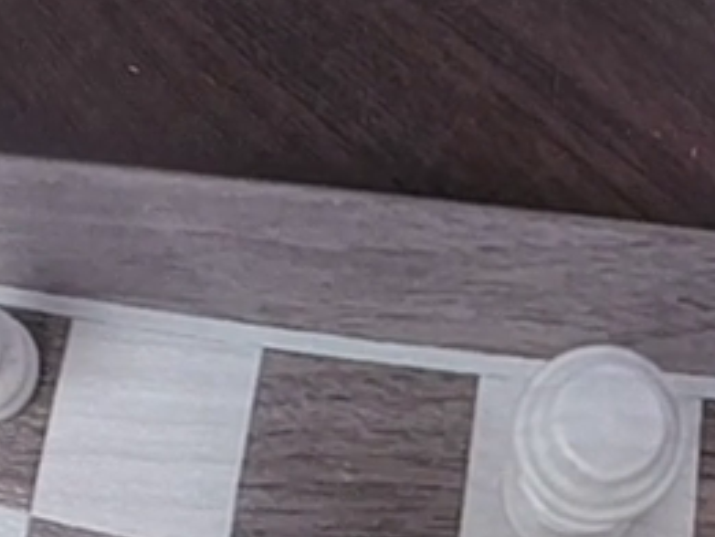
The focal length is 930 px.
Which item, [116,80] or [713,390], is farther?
[116,80]

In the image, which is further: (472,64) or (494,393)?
(472,64)

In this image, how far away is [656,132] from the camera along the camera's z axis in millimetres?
161

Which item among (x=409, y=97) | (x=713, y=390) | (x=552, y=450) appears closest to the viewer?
(x=552, y=450)

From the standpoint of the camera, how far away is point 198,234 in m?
0.14

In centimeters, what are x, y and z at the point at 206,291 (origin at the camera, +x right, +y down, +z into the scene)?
(-2.2, 0.3, 13.6)

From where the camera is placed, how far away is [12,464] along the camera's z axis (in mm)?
130

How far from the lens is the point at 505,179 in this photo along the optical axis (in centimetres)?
16.2

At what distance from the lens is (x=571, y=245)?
5.12 inches

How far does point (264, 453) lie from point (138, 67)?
9.1cm

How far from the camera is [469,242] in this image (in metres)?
0.13

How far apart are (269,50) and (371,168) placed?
3.4 centimetres

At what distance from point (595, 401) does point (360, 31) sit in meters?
0.12

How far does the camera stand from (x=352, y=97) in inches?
6.78

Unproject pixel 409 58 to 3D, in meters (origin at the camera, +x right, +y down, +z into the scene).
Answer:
(0.009, -0.040, 0.174)

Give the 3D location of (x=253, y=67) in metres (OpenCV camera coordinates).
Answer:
(-0.021, -0.039, 0.178)

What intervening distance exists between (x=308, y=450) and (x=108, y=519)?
0.03 metres

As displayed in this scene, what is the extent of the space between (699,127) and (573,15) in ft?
0.11

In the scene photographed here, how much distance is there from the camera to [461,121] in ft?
0.55

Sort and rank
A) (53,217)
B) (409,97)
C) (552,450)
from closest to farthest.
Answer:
(552,450), (53,217), (409,97)

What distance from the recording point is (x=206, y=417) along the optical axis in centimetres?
12.9

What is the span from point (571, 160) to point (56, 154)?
0.10 metres

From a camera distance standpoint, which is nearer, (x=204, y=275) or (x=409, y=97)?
(x=204, y=275)
